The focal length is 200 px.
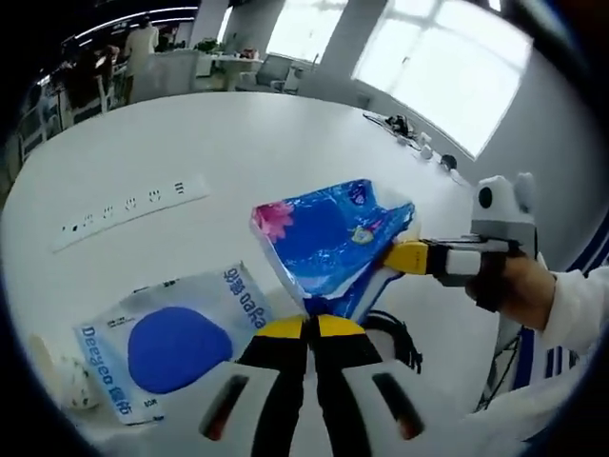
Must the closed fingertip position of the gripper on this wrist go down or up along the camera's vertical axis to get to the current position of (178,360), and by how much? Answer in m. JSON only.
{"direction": "down", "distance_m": 0.066}

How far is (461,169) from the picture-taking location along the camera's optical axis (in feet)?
4.916

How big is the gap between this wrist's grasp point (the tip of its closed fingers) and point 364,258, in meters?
0.053

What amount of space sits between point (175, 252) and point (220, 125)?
365 millimetres

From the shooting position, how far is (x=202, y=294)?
0.165m

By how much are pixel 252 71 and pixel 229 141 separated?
287.6 cm

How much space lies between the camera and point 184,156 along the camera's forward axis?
0.987ft

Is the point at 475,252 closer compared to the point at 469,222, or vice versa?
the point at 475,252

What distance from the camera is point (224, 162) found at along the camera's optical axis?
0.325m

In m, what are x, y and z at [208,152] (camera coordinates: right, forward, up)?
(-0.196, 0.330, 0.140)

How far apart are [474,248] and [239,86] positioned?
295.5 cm

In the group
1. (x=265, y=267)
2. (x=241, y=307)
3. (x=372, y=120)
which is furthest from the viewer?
(x=372, y=120)

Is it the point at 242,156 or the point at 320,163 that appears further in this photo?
the point at 320,163

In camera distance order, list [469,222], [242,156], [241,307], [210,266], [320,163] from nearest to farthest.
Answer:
[241,307], [210,266], [242,156], [320,163], [469,222]

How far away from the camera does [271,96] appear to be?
724mm

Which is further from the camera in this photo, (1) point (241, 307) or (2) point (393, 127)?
(2) point (393, 127)

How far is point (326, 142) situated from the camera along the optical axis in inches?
20.70

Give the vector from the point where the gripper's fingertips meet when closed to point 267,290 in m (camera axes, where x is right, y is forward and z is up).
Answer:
(-0.045, 0.083, -0.020)

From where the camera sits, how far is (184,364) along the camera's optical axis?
0.378ft

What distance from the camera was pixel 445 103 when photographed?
139.8 cm

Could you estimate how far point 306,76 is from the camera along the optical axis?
1.043m

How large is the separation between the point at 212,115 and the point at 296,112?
307mm

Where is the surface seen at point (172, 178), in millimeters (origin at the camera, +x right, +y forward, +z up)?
(-222, 259, 76)

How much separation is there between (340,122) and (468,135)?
160.1 centimetres

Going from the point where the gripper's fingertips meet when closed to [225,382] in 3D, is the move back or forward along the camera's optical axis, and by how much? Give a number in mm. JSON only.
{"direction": "back", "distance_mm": 79}

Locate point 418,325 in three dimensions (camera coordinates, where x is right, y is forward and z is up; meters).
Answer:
(0.153, 0.234, -0.143)

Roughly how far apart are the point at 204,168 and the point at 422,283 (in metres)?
0.419
